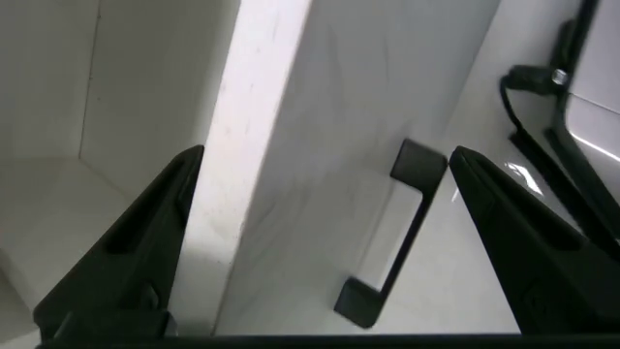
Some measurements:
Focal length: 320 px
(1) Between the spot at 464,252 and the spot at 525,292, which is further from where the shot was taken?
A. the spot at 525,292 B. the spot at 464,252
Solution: B
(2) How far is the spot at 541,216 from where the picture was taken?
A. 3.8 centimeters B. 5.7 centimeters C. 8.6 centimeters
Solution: C
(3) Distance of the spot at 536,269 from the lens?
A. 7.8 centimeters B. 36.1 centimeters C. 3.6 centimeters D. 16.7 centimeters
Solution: A
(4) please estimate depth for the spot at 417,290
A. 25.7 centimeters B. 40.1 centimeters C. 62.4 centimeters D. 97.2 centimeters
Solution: C
